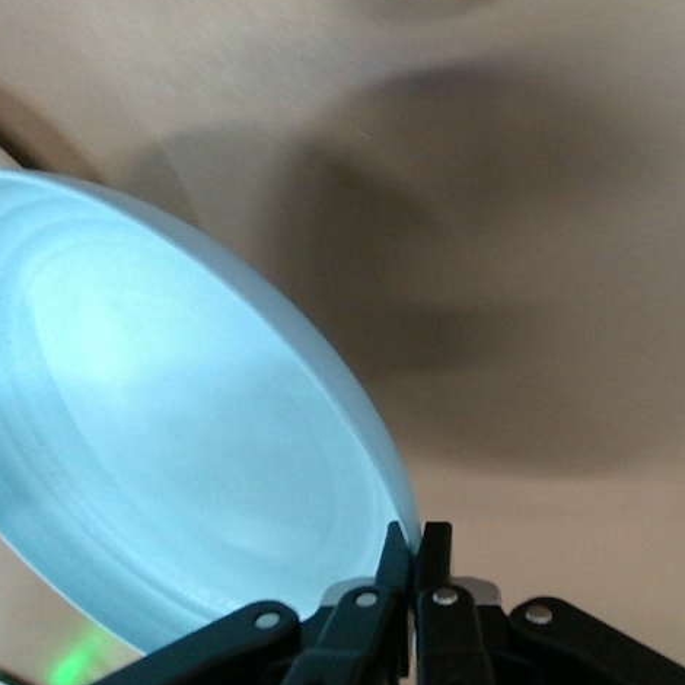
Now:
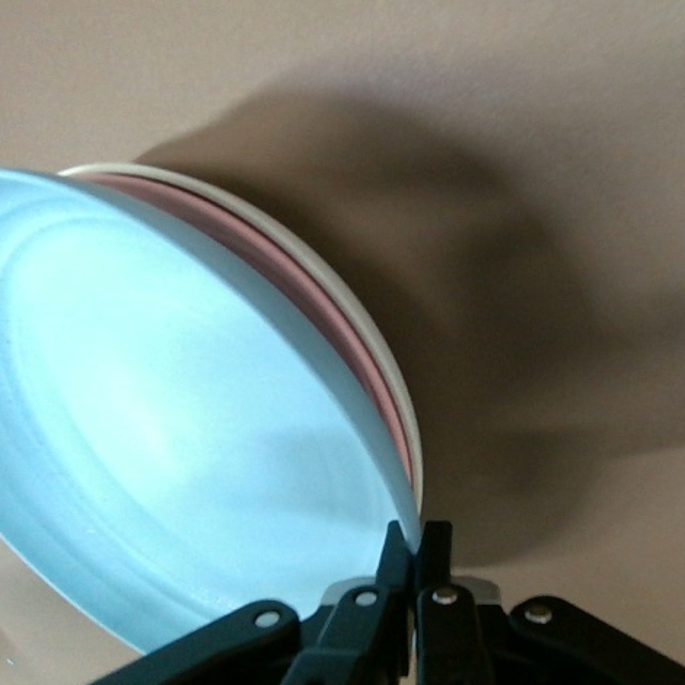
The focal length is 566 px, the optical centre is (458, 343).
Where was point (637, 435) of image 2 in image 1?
hidden
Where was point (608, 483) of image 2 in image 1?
hidden
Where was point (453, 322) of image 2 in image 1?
hidden
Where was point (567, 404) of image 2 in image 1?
hidden
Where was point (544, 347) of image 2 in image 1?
hidden
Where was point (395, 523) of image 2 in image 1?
on the gripper
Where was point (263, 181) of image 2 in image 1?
out of view
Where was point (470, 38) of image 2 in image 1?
[89, 24]
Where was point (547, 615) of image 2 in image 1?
on the gripper
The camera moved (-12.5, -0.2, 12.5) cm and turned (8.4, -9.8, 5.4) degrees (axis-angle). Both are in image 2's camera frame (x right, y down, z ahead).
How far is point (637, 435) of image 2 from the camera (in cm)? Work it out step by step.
Match in image 1: hidden, so can't triangulate
Depth ≈ 18.5 cm
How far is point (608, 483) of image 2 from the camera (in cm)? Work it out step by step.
Match in image 1: hidden, so can't triangulate
Depth ≈ 19.8 cm
